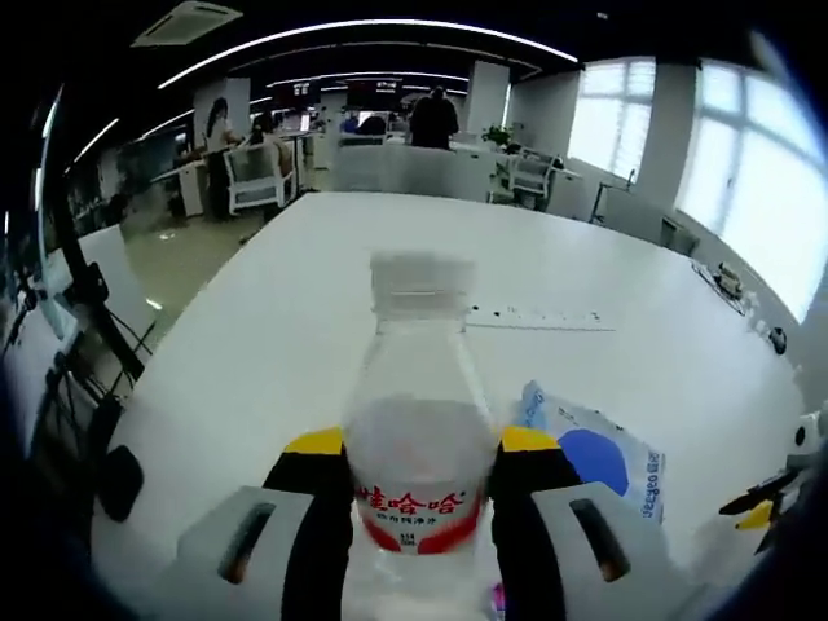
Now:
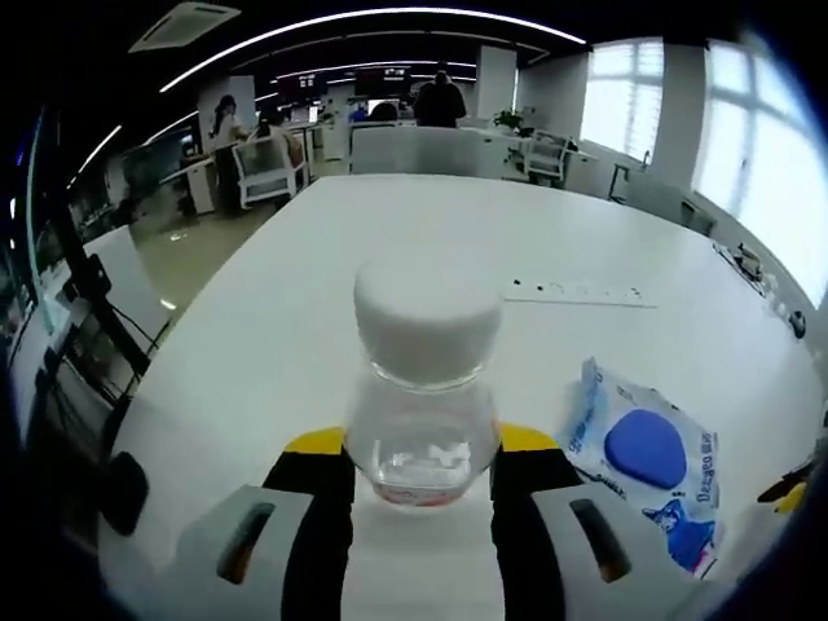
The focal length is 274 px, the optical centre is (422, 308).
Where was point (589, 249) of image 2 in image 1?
[555, 274]
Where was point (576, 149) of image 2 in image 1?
[561, 167]
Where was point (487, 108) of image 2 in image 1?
[476, 122]
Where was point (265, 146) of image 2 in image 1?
[257, 154]
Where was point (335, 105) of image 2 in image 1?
[328, 113]
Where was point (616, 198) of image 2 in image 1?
[599, 217]
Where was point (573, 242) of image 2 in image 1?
[540, 267]
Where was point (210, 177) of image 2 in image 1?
[201, 179]
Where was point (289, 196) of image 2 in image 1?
[277, 206]
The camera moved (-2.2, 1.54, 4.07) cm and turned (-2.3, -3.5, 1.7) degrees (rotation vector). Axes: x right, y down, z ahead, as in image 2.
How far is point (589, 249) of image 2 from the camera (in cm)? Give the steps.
Same point in image 1: (555, 274)
Lens distortion: too large to triangulate
Estimated depth ~ 45.4 cm
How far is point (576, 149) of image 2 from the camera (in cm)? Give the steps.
Same point in image 1: (561, 167)
Lens distortion: too large to triangulate
Estimated depth ~ 246.4 cm
